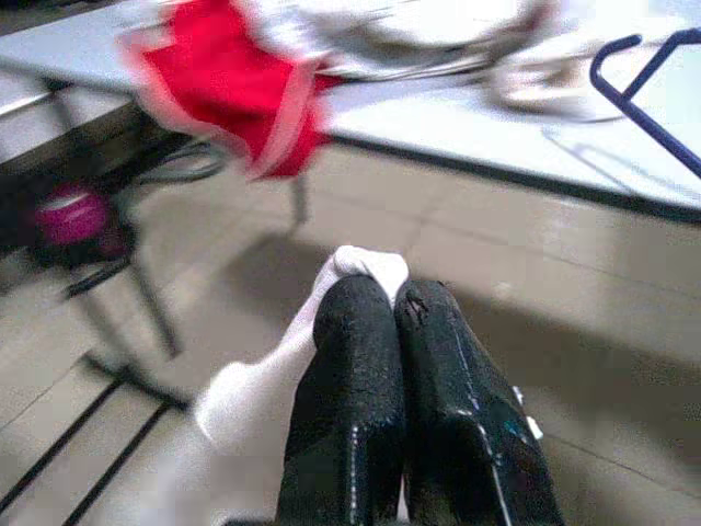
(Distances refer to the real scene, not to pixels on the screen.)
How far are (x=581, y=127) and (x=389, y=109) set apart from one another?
15.2 centimetres

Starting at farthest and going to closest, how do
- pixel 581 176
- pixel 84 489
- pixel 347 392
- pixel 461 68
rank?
pixel 84 489 > pixel 461 68 > pixel 581 176 > pixel 347 392

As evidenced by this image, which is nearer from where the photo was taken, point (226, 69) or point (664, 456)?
point (226, 69)

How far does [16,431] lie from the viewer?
2.891 feet

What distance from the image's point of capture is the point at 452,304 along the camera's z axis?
0.269 ft

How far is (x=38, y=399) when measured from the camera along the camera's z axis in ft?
3.029

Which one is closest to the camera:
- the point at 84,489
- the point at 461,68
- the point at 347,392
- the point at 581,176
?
the point at 347,392

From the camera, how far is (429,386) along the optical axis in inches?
2.44

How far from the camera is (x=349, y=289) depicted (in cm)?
8.3

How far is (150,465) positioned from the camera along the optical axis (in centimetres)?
84.1

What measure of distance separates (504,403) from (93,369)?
111.2 centimetres

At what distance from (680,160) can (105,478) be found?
3.224 ft

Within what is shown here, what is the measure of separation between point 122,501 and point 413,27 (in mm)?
895

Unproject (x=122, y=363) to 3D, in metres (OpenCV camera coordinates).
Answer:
(-0.504, 0.219, 0.963)

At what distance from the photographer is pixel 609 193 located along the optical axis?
0.934 ft

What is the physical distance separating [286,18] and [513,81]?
0.198 m

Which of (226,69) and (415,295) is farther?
(226,69)

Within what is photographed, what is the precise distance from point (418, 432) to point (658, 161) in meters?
0.328

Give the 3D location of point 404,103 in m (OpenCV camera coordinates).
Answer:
(0.043, -0.137, 0.386)

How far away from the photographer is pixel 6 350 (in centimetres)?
99.6

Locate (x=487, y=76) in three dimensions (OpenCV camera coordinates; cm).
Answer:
(12.3, -17.2, 41.0)

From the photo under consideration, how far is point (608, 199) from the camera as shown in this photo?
0.941 feet
